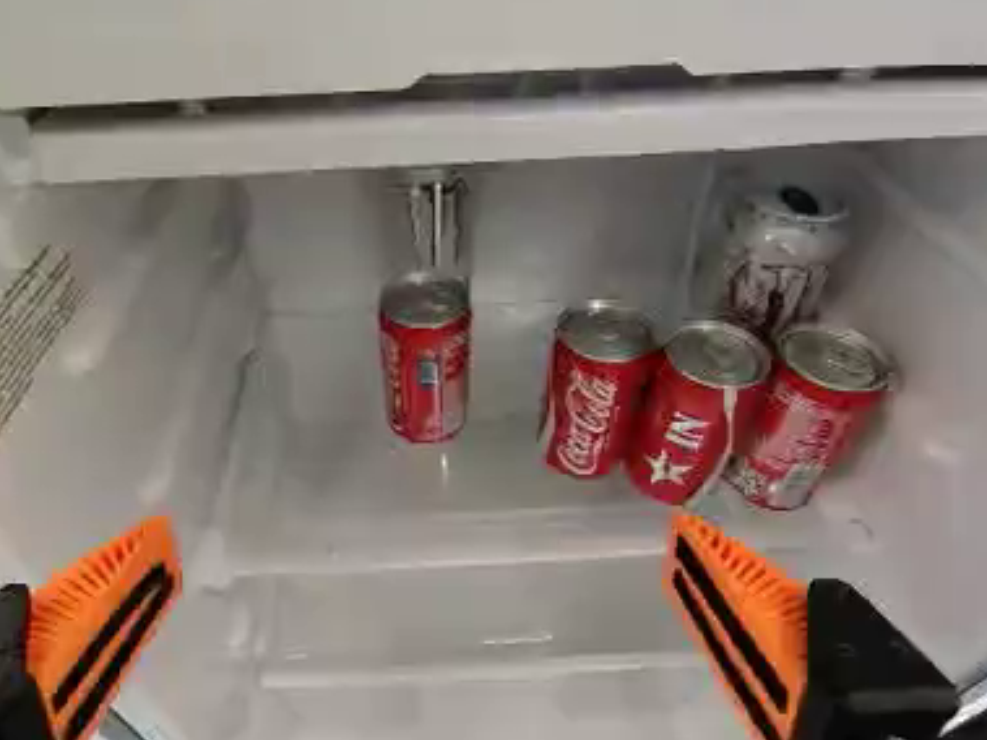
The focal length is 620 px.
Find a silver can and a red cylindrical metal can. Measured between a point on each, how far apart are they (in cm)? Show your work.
Silver can: pixel (774, 254), depth ≈ 33.7 cm
Red cylindrical metal can: pixel (712, 376), depth ≈ 31.9 cm
Offset in the image plane ≈ 7.9 cm
Depth offset = 33.7 − 31.9 = 1.8 cm
Straight-line distance = √(offset in the image plane² + depth offset²) = √(7.9² + 1.8²) = 8.1 cm
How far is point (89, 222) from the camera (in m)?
0.252
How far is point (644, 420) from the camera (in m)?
0.359
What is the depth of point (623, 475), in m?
0.393
